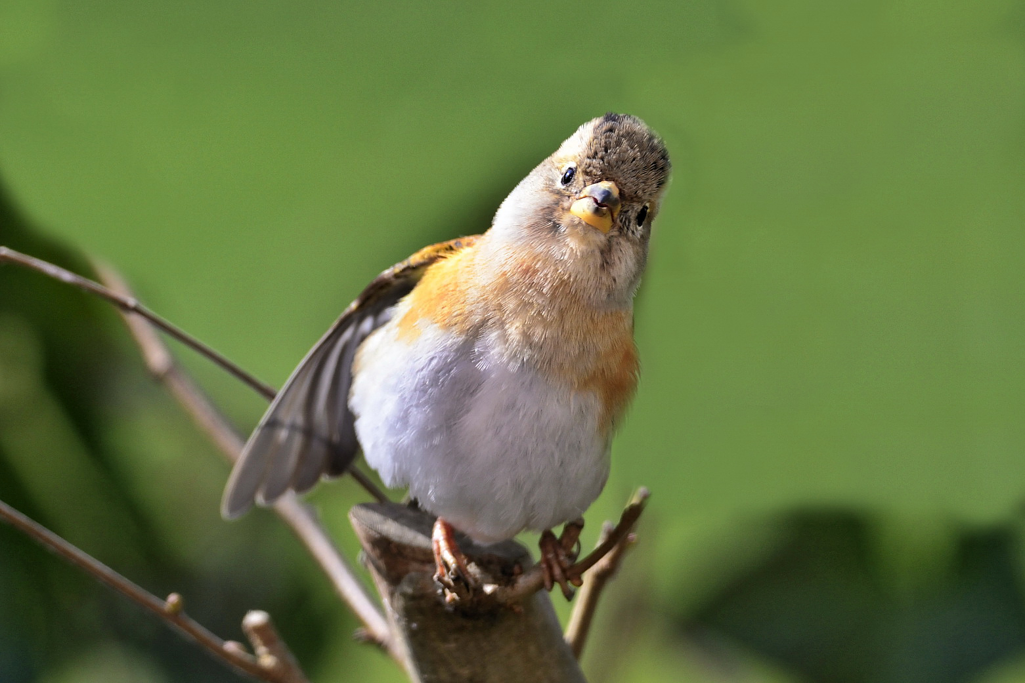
[request] gripper aperture needed for the bird seen at [484, 359]?
(A) 0.07 meters
(B) 0.03 meters
[reply] A
[request] The tree branch seen at [232, 454] — depth?
(A) 0.36 meters
(B) 0.71 meters
(C) 0.18 meters
[reply] A
[request] how far away is the bird seen at [484, 359] from the camera in this shot
(A) 0.31 meters
(B) 0.64 meters
[reply] A
